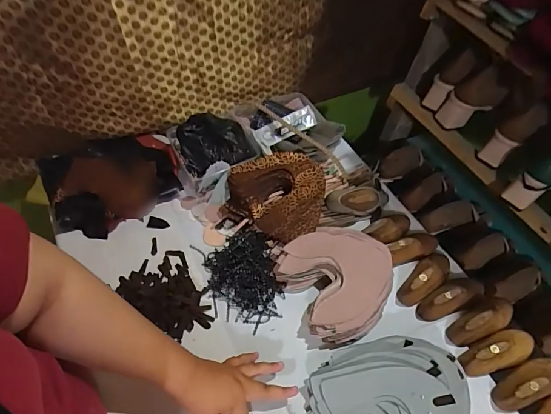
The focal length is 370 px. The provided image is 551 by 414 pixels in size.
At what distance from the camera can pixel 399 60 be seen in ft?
3.792

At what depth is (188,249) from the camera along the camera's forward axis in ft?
2.302

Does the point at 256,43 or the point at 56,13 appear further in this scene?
the point at 256,43

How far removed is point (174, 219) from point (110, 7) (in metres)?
0.391

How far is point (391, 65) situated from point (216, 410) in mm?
1051

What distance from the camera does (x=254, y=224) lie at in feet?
2.326

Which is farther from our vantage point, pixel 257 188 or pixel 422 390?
pixel 257 188

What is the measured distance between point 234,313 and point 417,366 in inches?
11.59

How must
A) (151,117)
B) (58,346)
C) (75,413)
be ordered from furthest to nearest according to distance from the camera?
(151,117), (58,346), (75,413)

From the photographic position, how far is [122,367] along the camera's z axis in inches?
16.46

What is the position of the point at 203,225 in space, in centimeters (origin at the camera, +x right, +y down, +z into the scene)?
(-14.9, 4.0, 74.1)

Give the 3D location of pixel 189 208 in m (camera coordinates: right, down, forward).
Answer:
(-0.185, 0.006, 0.770)

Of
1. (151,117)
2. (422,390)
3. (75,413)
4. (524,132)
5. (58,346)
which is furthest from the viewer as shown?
(151,117)

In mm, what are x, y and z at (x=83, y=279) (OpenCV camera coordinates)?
(-218, 82, 394)

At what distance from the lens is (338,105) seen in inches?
48.81

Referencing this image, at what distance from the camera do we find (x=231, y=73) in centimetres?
87.1

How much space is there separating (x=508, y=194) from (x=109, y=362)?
70.9 centimetres

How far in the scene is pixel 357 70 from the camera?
3.602ft

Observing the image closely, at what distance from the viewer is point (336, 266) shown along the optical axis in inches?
25.89

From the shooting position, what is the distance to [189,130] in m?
0.766

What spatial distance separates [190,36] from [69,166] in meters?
0.380

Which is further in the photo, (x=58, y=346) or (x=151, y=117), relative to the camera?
(x=151, y=117)

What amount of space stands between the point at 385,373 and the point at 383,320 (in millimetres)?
131
